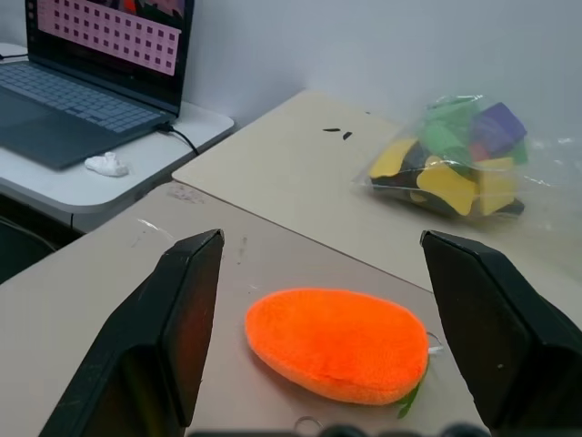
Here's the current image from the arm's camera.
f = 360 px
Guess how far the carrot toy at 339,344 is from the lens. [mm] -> around 175 mm
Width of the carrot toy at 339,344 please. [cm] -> around 5.6 cm
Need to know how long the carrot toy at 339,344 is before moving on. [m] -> around 0.096 m
